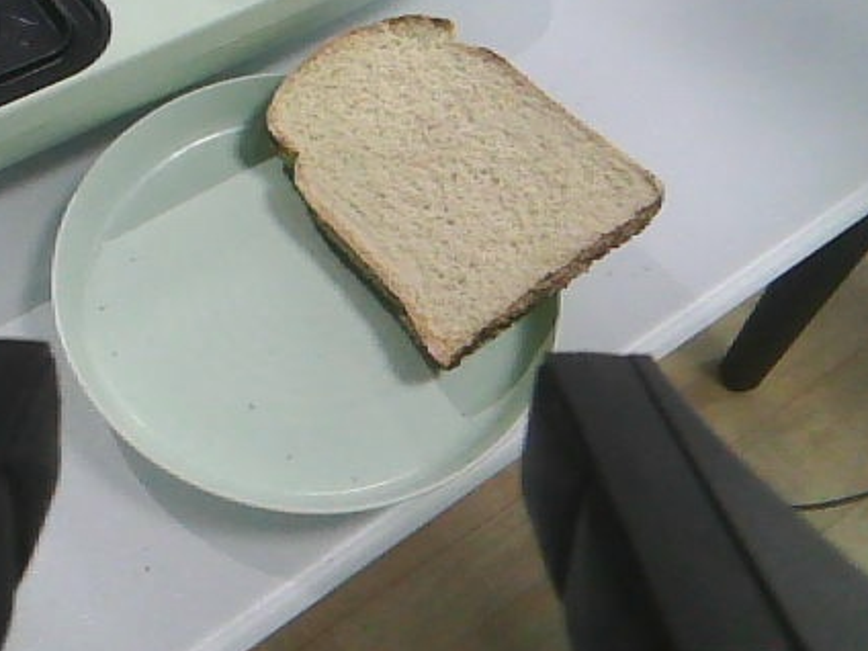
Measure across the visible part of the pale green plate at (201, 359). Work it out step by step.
True span ≈ 17.9 cm
Edges: (93, 170), (475, 476)
Apparent span = √((475 - 93)² + (476 - 170)²) = 489 px
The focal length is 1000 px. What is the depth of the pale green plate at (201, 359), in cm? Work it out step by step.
Depth = focal length · true span / apparent span = 1000 · 17.9 / 489 = 36.6 cm
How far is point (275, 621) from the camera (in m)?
0.32
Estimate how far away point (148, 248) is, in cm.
38.7
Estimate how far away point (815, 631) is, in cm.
7.1
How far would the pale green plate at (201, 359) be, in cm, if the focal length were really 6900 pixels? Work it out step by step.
Depth = focal length · true span / apparent span = 6900 · 17.9 / 489 = 252.6 cm
